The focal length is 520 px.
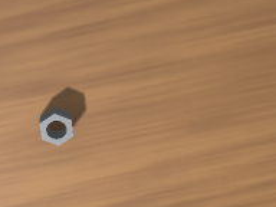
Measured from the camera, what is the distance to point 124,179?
0.23m

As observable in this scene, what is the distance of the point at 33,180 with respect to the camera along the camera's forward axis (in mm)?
226

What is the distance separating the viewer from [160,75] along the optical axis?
0.21 meters

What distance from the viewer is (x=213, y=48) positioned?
0.21 m

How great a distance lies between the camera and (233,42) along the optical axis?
0.696ft
